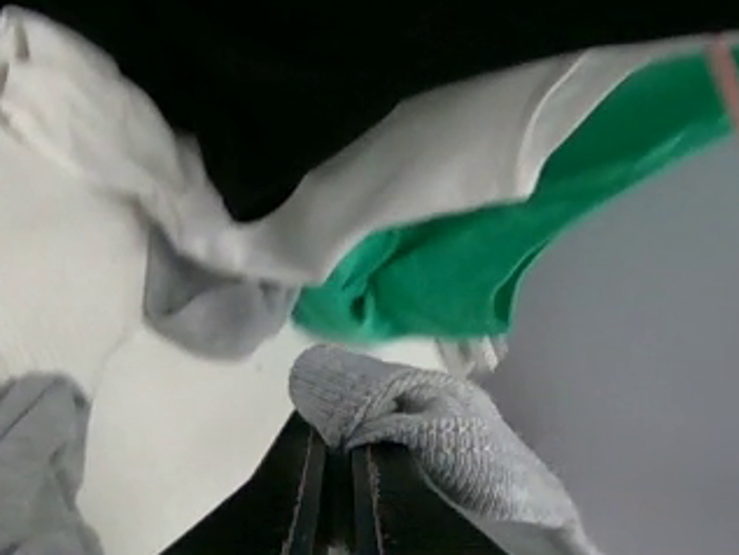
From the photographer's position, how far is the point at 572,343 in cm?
73.0

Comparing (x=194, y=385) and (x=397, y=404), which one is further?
(x=194, y=385)

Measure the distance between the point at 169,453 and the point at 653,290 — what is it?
39.9cm

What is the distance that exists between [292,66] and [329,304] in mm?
180

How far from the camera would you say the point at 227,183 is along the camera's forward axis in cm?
45.9

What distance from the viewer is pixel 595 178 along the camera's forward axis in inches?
21.41

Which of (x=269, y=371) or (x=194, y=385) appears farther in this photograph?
(x=269, y=371)

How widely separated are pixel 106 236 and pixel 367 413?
1.201 feet

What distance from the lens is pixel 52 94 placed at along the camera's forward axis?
43.9 cm

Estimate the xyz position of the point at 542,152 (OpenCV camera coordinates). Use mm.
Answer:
(78, -56, 420)

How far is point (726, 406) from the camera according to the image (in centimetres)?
69.1

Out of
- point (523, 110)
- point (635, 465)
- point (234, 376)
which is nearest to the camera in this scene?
point (523, 110)

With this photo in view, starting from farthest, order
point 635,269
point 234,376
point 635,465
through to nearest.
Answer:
point 635,465, point 635,269, point 234,376

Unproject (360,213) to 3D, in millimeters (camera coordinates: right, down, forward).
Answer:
(-5, -32, 462)

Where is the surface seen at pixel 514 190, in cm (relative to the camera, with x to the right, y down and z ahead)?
(6.5, -3.9, 41.9)

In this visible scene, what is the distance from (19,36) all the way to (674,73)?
1.128 feet

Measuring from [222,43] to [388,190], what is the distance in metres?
0.107

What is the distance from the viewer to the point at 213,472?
1.556 ft

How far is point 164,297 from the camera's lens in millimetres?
478

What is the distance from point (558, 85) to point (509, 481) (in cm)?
28.5

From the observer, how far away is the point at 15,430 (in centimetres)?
33.5

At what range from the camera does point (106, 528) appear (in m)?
0.408

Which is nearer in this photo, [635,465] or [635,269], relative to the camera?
[635,269]
